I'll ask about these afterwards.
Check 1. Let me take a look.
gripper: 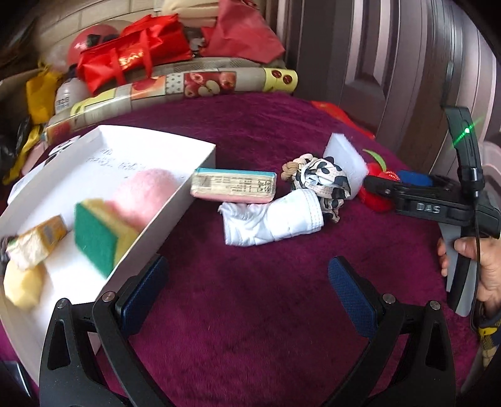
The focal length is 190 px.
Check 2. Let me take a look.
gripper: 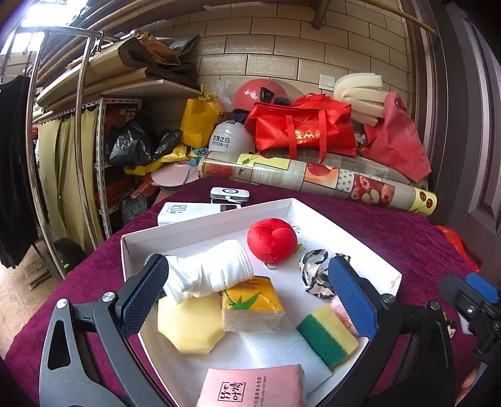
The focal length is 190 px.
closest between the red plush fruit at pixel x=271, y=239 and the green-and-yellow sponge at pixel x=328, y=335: green-and-yellow sponge
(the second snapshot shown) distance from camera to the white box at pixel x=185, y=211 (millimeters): 320
